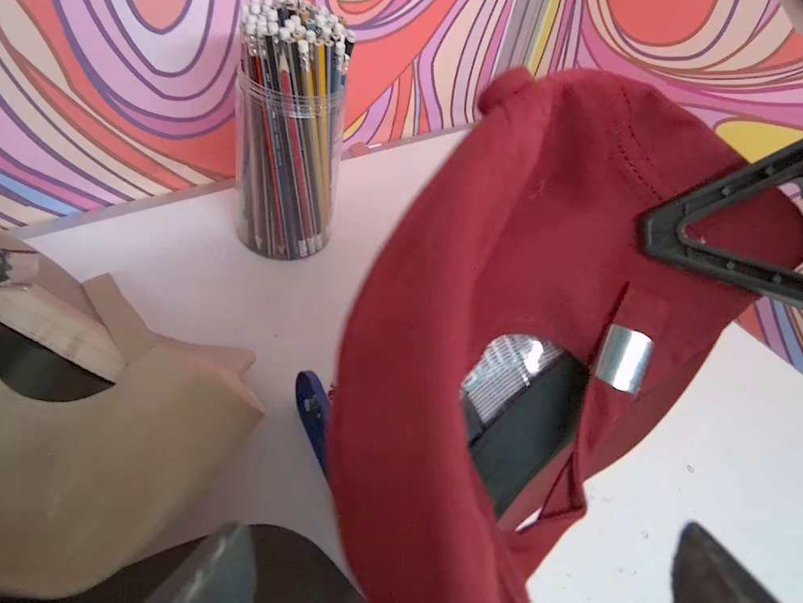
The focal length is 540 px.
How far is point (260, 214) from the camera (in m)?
0.46
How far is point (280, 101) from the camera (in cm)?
39.3
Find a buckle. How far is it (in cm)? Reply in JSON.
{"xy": [624, 359], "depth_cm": 18.9}
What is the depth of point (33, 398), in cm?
28.5
